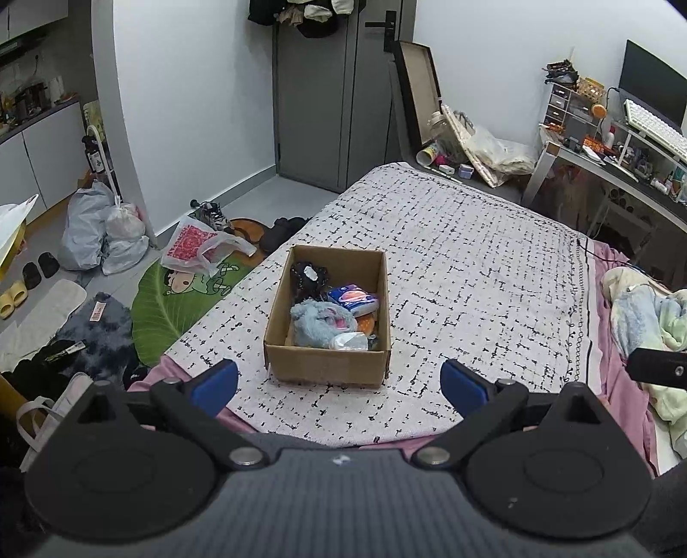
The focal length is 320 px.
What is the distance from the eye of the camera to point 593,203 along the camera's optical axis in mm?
948

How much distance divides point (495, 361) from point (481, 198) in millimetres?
578

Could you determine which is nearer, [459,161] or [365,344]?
[365,344]

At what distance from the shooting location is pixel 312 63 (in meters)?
1.37

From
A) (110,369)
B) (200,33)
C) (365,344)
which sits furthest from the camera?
(200,33)

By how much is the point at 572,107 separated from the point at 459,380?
49.90 inches

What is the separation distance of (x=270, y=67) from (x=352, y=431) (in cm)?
182.5

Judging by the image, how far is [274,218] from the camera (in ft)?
5.22

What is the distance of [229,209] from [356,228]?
1155 millimetres

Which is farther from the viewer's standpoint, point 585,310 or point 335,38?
point 335,38

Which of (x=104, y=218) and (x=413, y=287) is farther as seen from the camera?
(x=104, y=218)

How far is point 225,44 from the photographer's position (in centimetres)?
113.3

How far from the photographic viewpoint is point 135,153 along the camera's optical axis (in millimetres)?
1054

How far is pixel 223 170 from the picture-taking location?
1549mm

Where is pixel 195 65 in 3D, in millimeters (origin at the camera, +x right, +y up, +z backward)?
(-652, 989, -1070)

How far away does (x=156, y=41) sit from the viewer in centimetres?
83.7

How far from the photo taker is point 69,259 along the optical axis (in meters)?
1.12

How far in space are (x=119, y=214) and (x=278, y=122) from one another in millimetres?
1070

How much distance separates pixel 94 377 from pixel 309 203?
1.35m

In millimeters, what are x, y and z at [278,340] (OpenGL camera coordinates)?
(-89, -76, -447)

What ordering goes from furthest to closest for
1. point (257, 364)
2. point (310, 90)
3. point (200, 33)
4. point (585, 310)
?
point (310, 90)
point (200, 33)
point (585, 310)
point (257, 364)

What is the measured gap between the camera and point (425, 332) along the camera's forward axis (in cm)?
52.1

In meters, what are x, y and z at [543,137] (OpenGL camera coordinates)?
(0.689, 0.506, -0.838)
